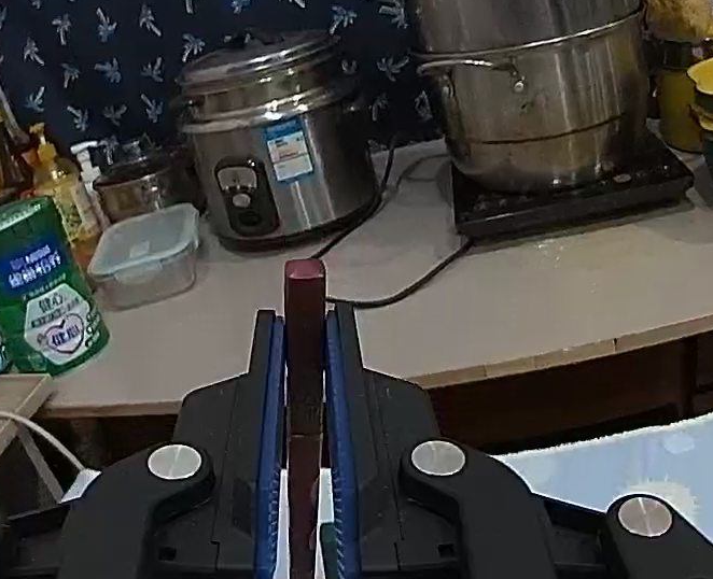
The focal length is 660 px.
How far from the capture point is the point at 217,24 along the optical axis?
1031mm

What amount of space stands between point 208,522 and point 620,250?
2.192 ft

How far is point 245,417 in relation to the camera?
0.296 feet

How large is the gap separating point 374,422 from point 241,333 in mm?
643

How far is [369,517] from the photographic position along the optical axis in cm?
7.5

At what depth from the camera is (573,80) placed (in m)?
0.658

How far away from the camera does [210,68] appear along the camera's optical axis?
803 mm

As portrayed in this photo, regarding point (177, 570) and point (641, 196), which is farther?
point (641, 196)

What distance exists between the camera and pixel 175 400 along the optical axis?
631 mm

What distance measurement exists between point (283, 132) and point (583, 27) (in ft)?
1.264

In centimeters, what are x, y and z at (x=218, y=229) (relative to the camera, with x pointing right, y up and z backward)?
(-19.0, 8.0, -90.4)

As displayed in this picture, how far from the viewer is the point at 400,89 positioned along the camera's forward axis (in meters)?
1.075

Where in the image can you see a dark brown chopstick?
(304, 477)

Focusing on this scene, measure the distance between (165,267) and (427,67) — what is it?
402 mm

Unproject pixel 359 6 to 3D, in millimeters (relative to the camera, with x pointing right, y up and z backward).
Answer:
(8, 444, -990)

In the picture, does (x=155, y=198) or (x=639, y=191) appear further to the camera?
(x=155, y=198)

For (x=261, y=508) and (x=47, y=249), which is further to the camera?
(x=47, y=249)

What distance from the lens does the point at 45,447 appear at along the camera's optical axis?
2.309 ft
